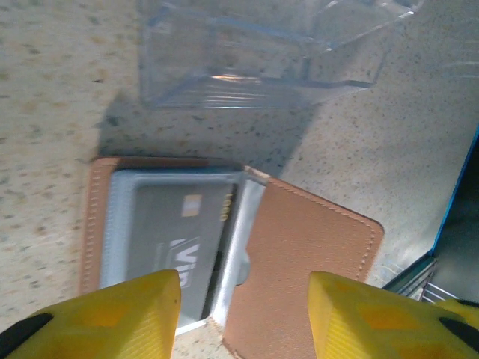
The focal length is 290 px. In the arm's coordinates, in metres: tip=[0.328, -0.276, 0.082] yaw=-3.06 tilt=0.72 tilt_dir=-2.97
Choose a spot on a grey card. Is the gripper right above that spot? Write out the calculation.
Grey card: at (176, 232)
Where the gripper would land: (150, 206)
Gap right in the image ≈ 0.011 m
Gap up in the image ≈ -0.020 m
Image right, in the arm's axes = (cos(yaw), sin(yaw)) = (cos(-3.06), sin(-3.06)) = (-0.997, -0.082)
Image up, in the arm's axes = (-sin(yaw), cos(yaw)) = (0.082, -0.997)
Move = gap right * image right + gap up * image up = 0.011 * (-0.997, -0.082) + (-0.020) * (0.082, -0.997) = (-0.013, 0.019) m
Target = tip + move = (0.328, -0.276) + (-0.013, 0.019) = (0.315, -0.257) m
Distance to move = sqrt((-0.013)^2 + 0.019^2) = 0.023 m
Lined up (within 0.02 m)? 0.023 >= 0.02, so no
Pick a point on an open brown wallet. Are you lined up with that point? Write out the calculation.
Open brown wallet: at (299, 254)
Where the gripper would land: (150, 206)
Gap right in the image ≈ 0.057 m
Gap up in the image ≈ -0.029 m
Image right, in the arm's axes = (cos(yaw), sin(yaw)) = (cos(-3.06), sin(-3.06)) = (-0.997, -0.082)
Image up, in the arm's axes = (-sin(yaw), cos(yaw)) = (0.082, -0.997)
Move = gap right * image right + gap up * image up = 0.057 * (-0.997, -0.082) + (-0.029) * (0.082, -0.997) = (-0.059, 0.024) m
Target = tip + move = (0.328, -0.276) + (-0.059, 0.024) = (0.269, -0.252) m
Distance to move = sqrt((-0.059)^2 + 0.024^2) = 0.064 m
Lined up (within 0.02 m)? 0.064 >= 0.02, so no
